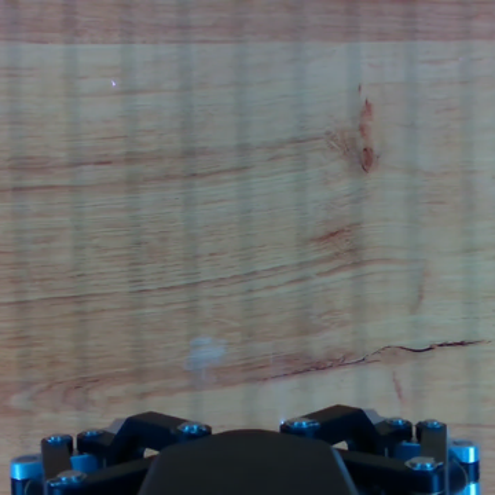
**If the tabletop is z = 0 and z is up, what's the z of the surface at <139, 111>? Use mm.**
0

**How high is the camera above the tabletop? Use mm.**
451

